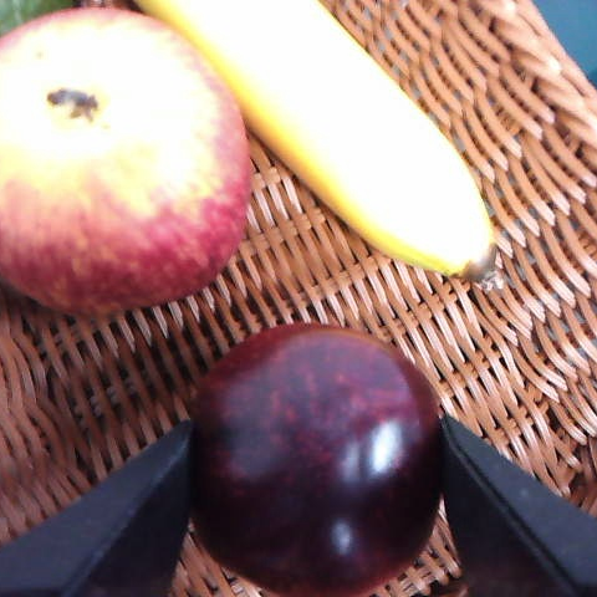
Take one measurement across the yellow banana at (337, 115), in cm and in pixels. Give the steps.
Physical size ~ 3.9 cm
Endpoints: (285, 165), (384, 71)
Size in pixels = sqrt((384 - 285)**2 + (165 - 71)**2) = 137 px
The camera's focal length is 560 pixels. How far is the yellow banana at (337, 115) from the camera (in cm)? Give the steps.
Depth = focal length * physical size / size in pixels = 560 * 3.9 / 137 = 15.9 cm
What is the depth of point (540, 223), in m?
0.160
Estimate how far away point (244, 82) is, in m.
0.159
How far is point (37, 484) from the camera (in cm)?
14.2
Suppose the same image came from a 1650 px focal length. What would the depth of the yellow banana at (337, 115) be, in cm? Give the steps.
Depth = focal length * physical size / size in pixels = 1650 * 3.9 / 137 = 47.0 cm
